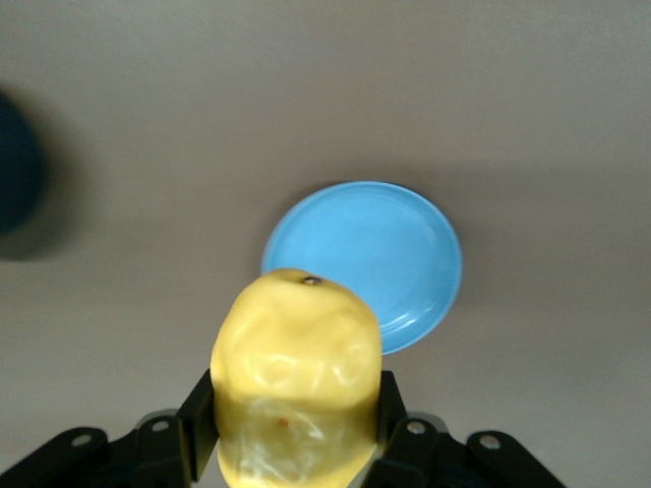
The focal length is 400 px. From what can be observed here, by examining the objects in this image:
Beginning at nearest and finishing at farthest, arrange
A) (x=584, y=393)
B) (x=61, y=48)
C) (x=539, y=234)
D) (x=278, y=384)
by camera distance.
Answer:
(x=278, y=384) → (x=61, y=48) → (x=539, y=234) → (x=584, y=393)

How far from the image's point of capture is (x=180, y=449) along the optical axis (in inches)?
4.13

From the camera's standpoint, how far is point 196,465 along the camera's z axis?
0.121 metres

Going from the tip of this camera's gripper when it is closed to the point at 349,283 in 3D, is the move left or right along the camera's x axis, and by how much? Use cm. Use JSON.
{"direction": "right", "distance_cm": 3.3}

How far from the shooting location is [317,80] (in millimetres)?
349

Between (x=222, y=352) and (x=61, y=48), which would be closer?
(x=222, y=352)

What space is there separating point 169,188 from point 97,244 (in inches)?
3.99

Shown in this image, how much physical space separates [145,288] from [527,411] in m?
0.482

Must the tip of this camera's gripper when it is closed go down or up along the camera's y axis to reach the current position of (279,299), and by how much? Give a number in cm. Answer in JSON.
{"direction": "up", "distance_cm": 4.2}

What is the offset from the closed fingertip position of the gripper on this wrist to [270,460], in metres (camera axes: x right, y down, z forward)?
(-0.008, 0.009, -0.038)

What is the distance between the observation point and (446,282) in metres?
0.411

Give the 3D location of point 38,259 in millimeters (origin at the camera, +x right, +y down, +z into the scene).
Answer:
(-303, 15, 408)

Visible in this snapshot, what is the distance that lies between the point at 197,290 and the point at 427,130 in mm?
287

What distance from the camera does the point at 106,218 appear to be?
0.392m

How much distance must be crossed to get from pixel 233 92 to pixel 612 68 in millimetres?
340

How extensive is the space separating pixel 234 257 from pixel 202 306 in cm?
7.0

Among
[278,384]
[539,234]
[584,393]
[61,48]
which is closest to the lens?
[278,384]

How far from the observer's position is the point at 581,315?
44.3 centimetres

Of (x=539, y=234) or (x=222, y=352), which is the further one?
(x=539, y=234)

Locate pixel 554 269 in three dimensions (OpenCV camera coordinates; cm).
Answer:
(24.5, 2.6, 42.2)

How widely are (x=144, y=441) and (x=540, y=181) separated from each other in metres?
0.399

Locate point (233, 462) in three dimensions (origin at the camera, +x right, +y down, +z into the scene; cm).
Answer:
(-3.1, 7.2, 12.9)

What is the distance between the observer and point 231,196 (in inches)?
15.24

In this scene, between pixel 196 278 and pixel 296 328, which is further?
pixel 196 278

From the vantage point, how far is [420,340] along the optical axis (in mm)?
451

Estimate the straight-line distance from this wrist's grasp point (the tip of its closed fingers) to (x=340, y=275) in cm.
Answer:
25.4

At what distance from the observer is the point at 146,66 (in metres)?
0.342
